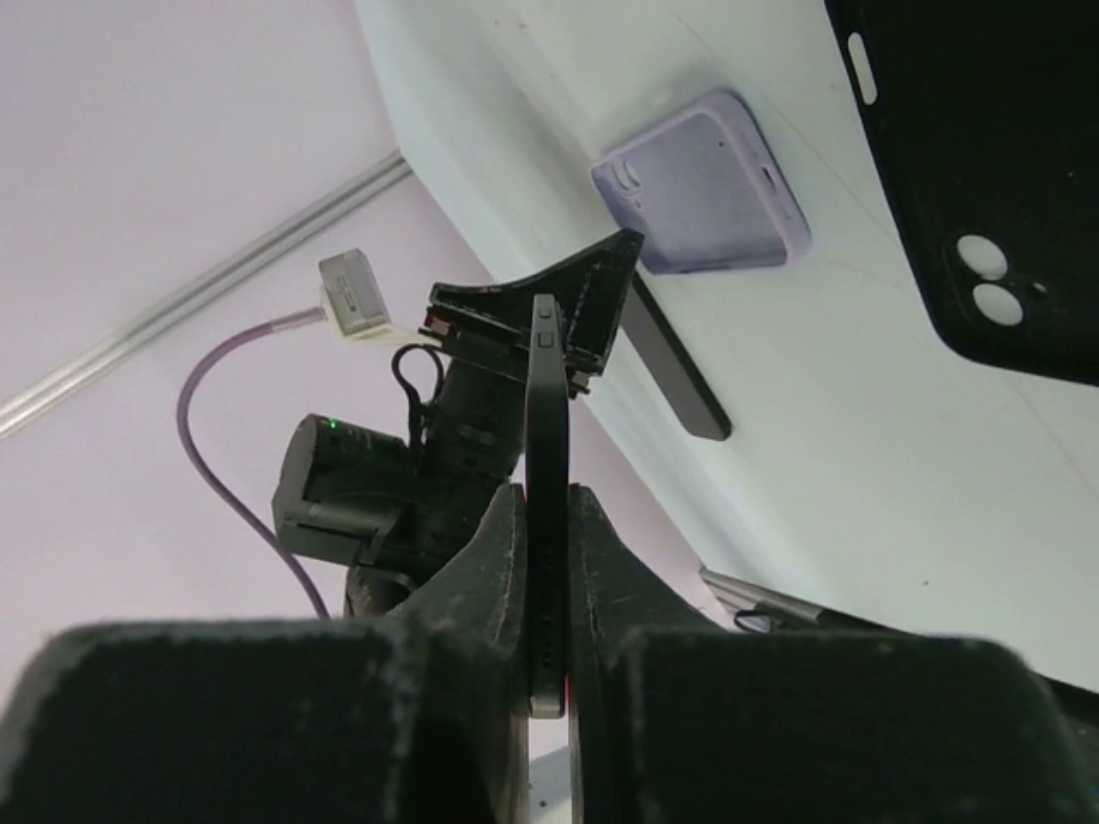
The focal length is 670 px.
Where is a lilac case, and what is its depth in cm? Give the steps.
Position in the image: (699, 184)
Endpoints: (657, 123), (743, 268)
Span in the image = √((743 − 657)² + (268 − 123)²) = 169 px
Physical span ≈ 8.0 cm
Depth = focal length × physical span / span in the image = 670 × 8.0 / 169 = 31.7 cm
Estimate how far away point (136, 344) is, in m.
0.898
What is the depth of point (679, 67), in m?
0.281
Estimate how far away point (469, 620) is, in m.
0.074
